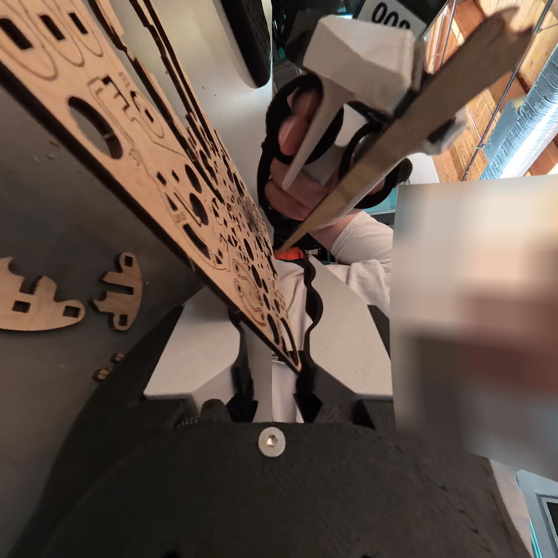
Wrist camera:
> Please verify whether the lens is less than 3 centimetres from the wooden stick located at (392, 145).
No.
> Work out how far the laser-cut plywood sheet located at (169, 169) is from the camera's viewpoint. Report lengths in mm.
About 67 millimetres from the camera.
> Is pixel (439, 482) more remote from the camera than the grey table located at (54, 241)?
No.
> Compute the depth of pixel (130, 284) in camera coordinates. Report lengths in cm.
It's 10 centimetres away.
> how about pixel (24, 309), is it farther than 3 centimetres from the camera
Yes.
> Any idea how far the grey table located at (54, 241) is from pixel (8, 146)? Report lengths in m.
Around 0.03 metres, point to point.
